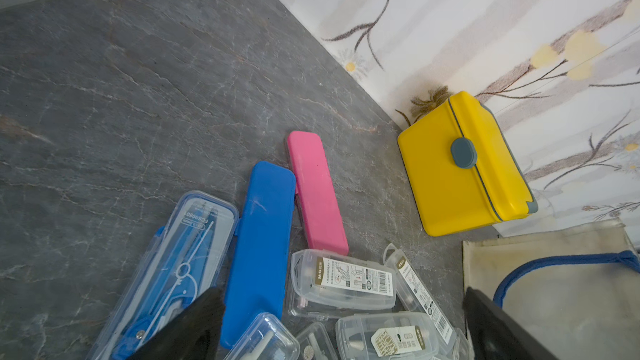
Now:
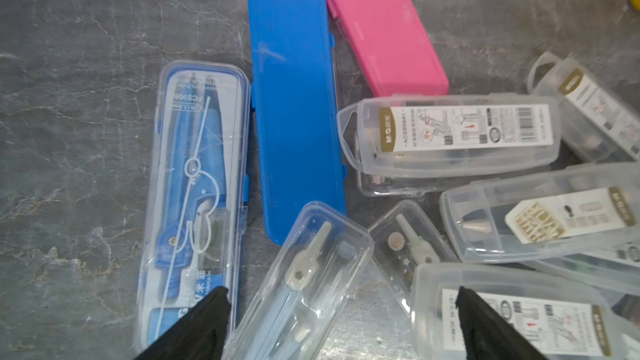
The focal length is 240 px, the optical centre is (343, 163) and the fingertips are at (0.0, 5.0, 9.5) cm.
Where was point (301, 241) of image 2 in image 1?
[247, 346]
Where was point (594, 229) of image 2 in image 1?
[409, 350]
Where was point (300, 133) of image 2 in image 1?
[265, 260]
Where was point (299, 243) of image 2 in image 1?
[246, 347]
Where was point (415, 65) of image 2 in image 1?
[334, 234]
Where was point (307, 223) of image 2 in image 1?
[255, 330]
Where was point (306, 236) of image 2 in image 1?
[253, 341]
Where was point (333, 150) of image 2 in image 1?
[282, 277]
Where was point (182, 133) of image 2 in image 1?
[184, 242]
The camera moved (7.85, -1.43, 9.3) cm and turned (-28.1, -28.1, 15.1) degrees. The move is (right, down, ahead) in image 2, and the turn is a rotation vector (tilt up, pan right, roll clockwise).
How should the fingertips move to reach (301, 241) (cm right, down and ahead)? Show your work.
Match in image 1: (247, 346)
Lens distortion: small
Without the rotation = (247, 346) rotated by (28.1, 28.1, -15.1) degrees = (403, 199)
Parallax in x = 403 - 301 = 102 px
Pixels from centre = 403 - 343 = 60 px
Depth = (focal length · move right - pixels from centre · move ahead) / parallax = (240 · 7.85 - 60 · 9.3) / 102 = (1884 - 558) / 102 = 1326 / 102 = 13.0 cm
Right of the camera ≈ -2.2 cm
Down from the camera ≈ 4.0 cm
From the fingertips = (right, down, depth) - fingertips = (-2.2, 4.0, 13.0) - (0.0, 5.0, 9.5) = (-2.2, -1.0, 3.5) cm
If I closed now, would that point be between the fingertips? no
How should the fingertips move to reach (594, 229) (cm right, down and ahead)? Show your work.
Match in image 1: (409, 350)
Lens distortion: small, but non-square pixels can throw off triangulation
Depth ≈ 12.7 cm
Right of the camera ≈ 13.3 cm
Down from the camera ≈ 3.3 cm
From the fingertips = (right, down, depth) - fingertips = (13.3, 3.3, 12.7) - (0.0, 5.0, 9.5) = (13.3, -1.7, 3.2) cm
If I closed now, would that point be between the fingertips? no
